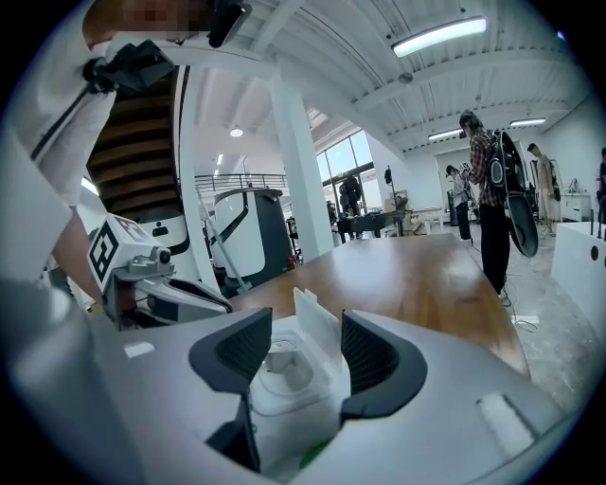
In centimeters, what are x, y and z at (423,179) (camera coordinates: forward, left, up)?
(388.7, -412.2, 210.8)

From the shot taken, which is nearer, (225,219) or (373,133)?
(225,219)

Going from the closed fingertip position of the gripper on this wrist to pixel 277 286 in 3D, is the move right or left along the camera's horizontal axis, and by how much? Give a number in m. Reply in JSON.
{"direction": "left", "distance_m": 0.077}

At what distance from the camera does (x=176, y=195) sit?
1.759m

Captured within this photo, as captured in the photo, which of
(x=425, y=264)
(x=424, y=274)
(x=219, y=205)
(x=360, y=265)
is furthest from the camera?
(x=219, y=205)

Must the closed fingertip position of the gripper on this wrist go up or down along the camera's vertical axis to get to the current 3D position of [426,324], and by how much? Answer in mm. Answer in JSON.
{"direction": "down", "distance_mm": 71}

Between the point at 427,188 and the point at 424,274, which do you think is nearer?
the point at 424,274

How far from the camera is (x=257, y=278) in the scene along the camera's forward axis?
1.267 metres

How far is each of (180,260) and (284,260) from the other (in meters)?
1.108

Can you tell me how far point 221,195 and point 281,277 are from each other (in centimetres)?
111.0

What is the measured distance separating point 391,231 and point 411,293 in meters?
3.135

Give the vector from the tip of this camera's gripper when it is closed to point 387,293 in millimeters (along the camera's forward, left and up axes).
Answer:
(159, -181, -58)

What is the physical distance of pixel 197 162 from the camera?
5213mm

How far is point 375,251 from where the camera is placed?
1.882 ft

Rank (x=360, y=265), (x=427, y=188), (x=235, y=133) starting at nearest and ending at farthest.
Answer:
(x=360, y=265), (x=427, y=188), (x=235, y=133)

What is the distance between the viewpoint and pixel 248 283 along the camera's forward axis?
1057 mm

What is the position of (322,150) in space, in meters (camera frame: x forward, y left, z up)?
(6.827, -0.943, 4.785)

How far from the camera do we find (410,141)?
10.891 feet

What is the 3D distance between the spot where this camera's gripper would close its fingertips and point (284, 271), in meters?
1.351

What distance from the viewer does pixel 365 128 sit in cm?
243.0

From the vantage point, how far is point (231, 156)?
608.4 centimetres

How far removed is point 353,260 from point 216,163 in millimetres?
7857

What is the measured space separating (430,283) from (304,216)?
1.013 metres

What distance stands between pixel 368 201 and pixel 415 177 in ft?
7.235

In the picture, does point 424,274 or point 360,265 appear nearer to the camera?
point 424,274

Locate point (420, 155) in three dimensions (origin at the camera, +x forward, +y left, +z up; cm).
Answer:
(370.4, -402.0, 292.6)

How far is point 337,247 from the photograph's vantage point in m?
0.790
